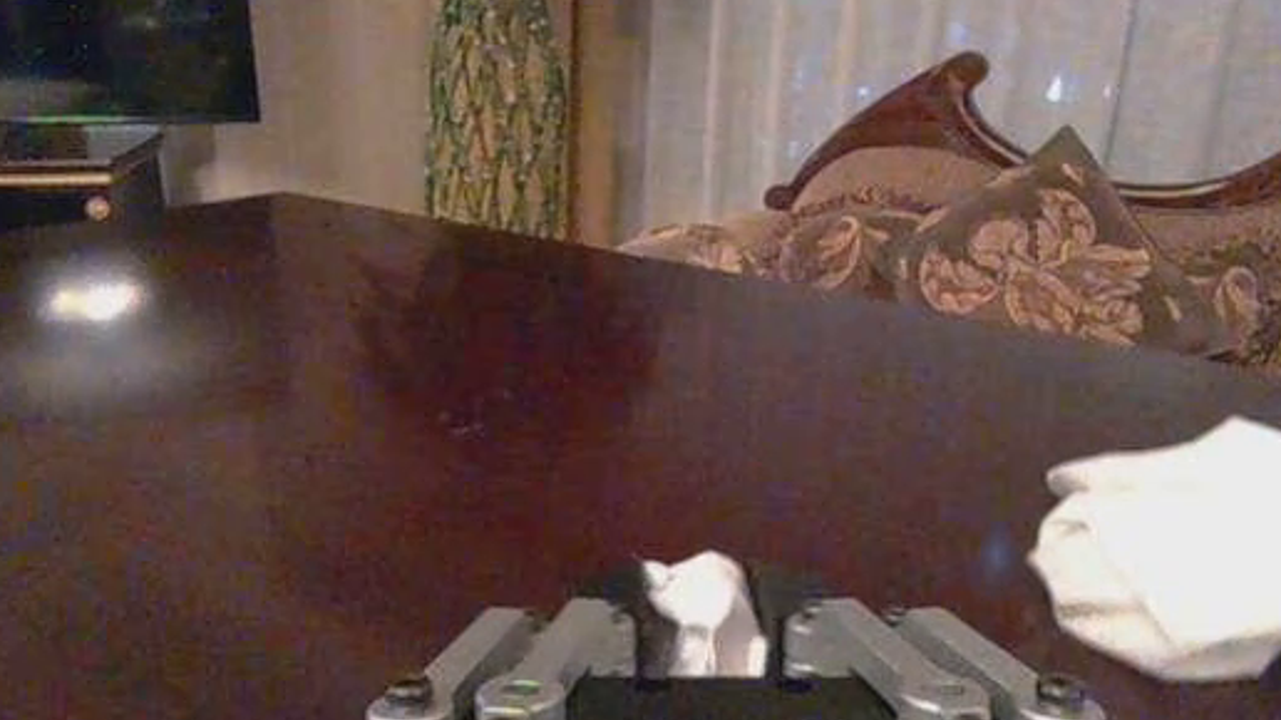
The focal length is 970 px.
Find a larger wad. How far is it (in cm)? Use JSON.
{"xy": [1247, 544], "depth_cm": 20.2}
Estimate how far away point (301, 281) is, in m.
0.50
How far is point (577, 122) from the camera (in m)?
2.72
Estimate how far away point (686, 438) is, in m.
0.33
